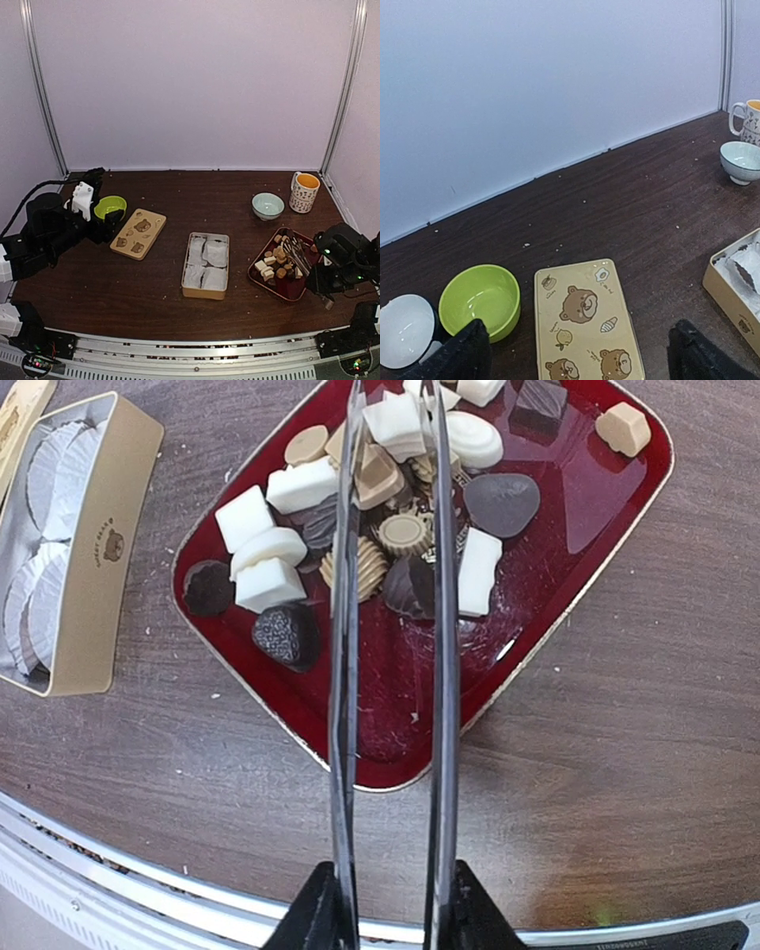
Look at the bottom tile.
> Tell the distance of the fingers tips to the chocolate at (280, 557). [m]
0.145 meters
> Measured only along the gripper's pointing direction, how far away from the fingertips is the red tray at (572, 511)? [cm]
12.4 centimeters
